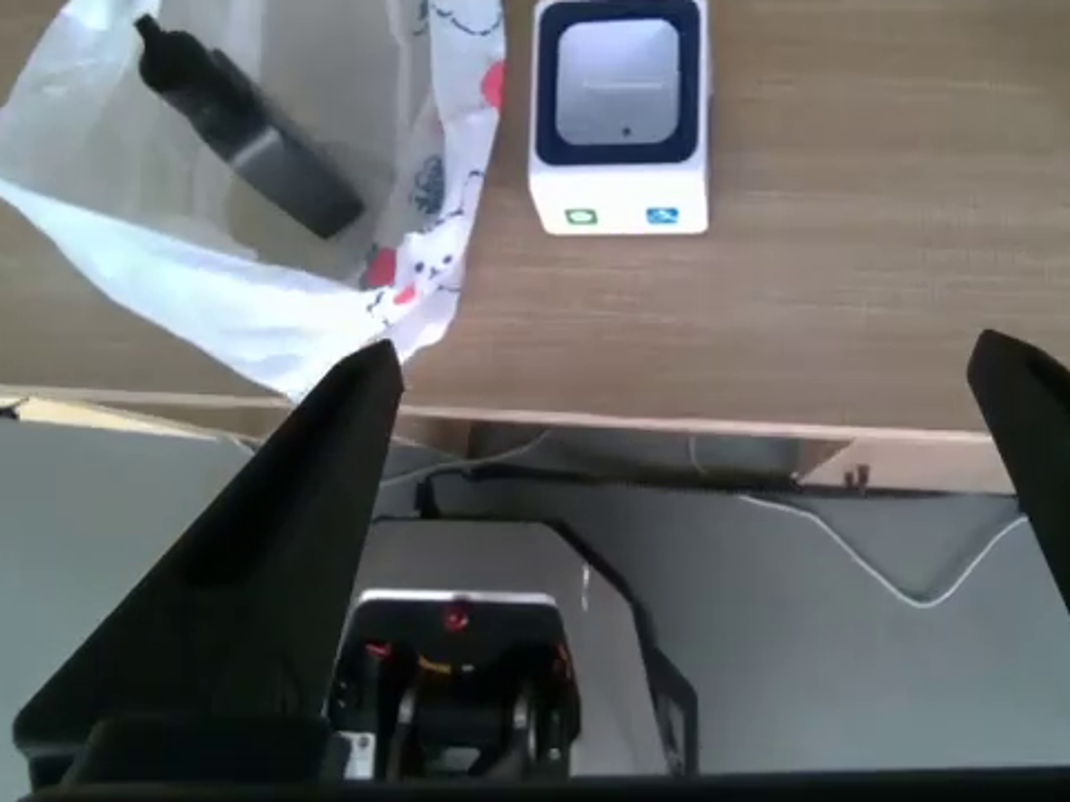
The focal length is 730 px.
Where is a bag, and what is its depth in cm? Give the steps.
Position in the image: (181, 246)
Edge pixels: (5, 200), (478, 200)
Size in pixels = 478 - 5 = 473 px
Real size ~ 22.9 cm
Distance from the camera = focal length * real size / size in pixels = 730 * 22.9 / 473 = 35.3 cm
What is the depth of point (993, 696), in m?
1.02
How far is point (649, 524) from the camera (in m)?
1.11
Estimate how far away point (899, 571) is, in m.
1.07
